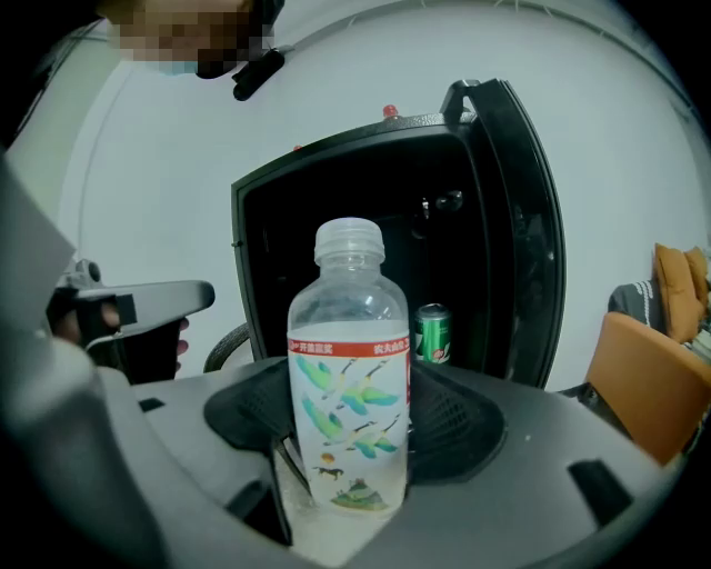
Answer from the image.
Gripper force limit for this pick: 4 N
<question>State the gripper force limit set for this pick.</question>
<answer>4 N</answer>
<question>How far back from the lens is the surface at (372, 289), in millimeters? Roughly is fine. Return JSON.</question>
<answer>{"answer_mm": 74}</answer>
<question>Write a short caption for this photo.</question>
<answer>Clear bottle in front of a black box</answer>
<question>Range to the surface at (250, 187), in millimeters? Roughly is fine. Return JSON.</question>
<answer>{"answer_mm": 217}</answer>
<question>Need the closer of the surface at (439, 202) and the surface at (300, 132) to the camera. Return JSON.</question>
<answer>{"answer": "surface at (439, 202)"}</answer>
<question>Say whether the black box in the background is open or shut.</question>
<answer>Open</answer>
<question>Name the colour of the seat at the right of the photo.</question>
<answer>The seat on the right is orange.</answer>
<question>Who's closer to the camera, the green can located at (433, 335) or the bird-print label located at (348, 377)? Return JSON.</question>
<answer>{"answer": "bird-print label"}</answer>
